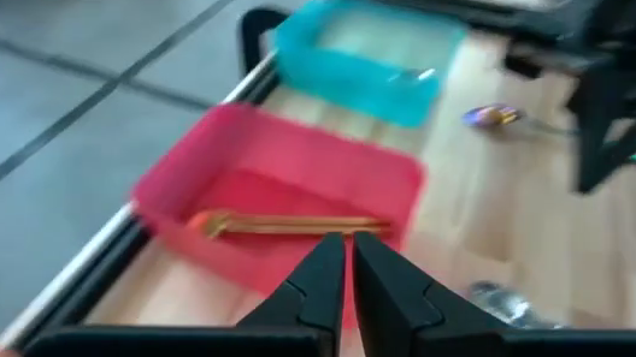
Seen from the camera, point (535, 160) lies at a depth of 38.5 centimeters.
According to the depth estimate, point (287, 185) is 35.8 centimeters from the camera.
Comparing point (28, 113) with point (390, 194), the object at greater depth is point (28, 113).
